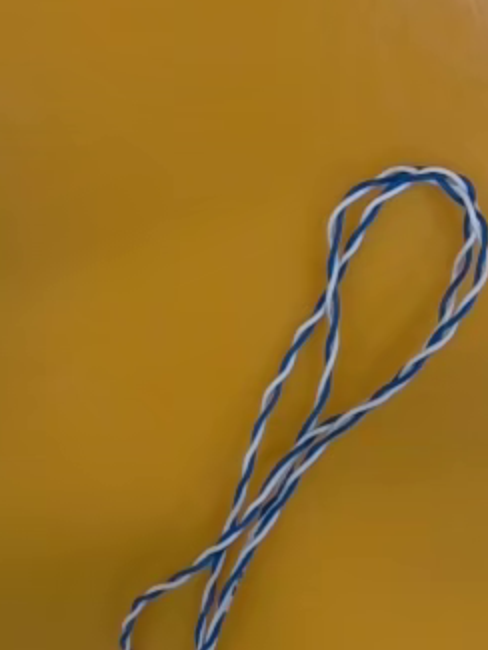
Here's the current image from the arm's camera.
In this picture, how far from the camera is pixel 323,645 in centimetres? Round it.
Maybe 18cm.

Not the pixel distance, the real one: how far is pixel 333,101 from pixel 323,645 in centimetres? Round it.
Somewhere around 12cm.

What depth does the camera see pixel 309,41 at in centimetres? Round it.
Somewhere near 14cm.

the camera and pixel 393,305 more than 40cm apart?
no

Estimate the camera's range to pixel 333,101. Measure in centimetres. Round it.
It's 15cm away.

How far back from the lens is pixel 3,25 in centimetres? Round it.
Depth: 14cm.

